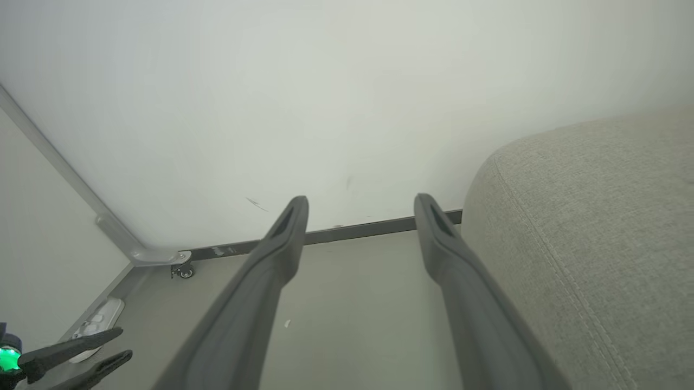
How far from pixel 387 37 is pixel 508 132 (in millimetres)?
305

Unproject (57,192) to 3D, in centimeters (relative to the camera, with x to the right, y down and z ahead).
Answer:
(-73.8, -0.2, 65.3)

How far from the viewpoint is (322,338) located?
54.6 centimetres

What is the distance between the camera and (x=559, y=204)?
22.9 cm

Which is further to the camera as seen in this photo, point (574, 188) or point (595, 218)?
point (574, 188)

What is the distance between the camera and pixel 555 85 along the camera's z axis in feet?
1.555

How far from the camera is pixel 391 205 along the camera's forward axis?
0.679 meters

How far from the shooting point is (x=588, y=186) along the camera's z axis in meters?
0.225

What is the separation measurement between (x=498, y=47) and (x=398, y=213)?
0.405 metres

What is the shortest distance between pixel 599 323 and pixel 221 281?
805 mm

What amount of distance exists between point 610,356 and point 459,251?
0.160 meters

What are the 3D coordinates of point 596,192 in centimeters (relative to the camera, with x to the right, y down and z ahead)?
(20.7, -0.1, 21.7)

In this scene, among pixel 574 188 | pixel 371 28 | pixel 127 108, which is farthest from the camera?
pixel 127 108

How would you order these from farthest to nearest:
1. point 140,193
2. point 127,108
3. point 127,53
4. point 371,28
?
point 140,193 → point 127,108 → point 127,53 → point 371,28

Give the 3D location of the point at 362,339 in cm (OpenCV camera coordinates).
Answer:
(3.1, 28.7, 52.4)

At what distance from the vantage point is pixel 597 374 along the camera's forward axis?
15.3 centimetres

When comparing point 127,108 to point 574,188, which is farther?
point 127,108

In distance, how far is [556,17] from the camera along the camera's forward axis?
0.409 metres

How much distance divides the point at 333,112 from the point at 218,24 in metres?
0.253

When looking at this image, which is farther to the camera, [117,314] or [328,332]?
[117,314]

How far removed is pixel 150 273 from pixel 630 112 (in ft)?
4.294

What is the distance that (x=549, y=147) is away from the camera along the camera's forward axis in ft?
0.957

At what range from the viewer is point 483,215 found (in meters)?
0.320
